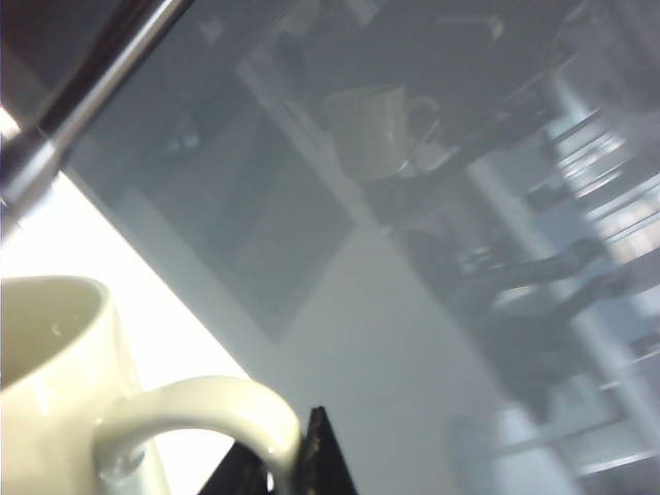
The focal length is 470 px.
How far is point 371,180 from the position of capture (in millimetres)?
323

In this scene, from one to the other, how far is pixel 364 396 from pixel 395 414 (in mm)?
30

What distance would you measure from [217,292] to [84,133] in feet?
0.529

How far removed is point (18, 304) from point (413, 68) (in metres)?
0.247

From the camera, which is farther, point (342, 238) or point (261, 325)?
point (261, 325)

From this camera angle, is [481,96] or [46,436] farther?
[481,96]

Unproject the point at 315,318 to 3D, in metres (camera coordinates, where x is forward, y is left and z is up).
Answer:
(0.382, 0.017, -0.059)

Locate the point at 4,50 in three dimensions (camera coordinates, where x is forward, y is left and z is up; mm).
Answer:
(337, 240, 142)

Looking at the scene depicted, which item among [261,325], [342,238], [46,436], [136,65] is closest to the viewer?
[46,436]

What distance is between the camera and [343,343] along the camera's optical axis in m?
0.386

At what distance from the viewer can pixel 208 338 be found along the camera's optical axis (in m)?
0.410

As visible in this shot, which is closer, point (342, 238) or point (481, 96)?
point (481, 96)

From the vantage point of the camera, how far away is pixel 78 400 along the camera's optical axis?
0.078 meters

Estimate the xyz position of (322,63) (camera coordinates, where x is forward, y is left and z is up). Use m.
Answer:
(0.298, 0.009, 0.116)

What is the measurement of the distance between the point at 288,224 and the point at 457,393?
0.192 m

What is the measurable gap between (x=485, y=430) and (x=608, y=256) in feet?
0.568

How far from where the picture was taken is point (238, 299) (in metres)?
0.390

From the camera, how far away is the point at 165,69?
0.322 metres

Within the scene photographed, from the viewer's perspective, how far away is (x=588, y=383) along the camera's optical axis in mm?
349

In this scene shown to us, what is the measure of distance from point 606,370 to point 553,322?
55 millimetres

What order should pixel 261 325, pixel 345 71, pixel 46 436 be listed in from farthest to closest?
pixel 261 325, pixel 345 71, pixel 46 436

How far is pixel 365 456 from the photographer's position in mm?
428

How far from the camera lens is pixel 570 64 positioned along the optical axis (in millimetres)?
270
